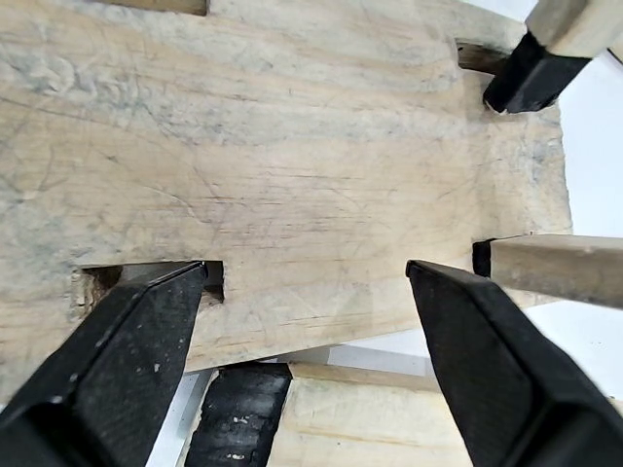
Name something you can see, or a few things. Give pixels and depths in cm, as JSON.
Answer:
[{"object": "board", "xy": [292, 175], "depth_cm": 10.7}]

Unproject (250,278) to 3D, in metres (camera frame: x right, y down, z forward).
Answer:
(-0.020, 0.009, 0.101)

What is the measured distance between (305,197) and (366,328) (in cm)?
5.4

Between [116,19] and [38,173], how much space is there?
0.179ft

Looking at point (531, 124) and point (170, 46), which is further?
point (531, 124)

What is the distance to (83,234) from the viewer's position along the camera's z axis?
0.088 meters

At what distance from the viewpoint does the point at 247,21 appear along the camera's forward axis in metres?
0.106

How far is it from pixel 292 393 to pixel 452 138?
12.4 centimetres

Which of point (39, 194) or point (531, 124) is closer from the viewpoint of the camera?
point (39, 194)

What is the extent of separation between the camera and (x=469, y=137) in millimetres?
132

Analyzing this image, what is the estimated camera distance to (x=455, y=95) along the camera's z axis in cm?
13.2

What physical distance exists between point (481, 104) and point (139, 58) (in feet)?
0.460

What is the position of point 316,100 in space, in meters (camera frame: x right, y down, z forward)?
(0.003, -0.057, 0.112)

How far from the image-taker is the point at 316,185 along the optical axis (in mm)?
109

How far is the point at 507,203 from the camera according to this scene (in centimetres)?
13.5

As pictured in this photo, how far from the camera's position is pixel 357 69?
0.118 meters

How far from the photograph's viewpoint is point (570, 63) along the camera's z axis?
0.401 feet
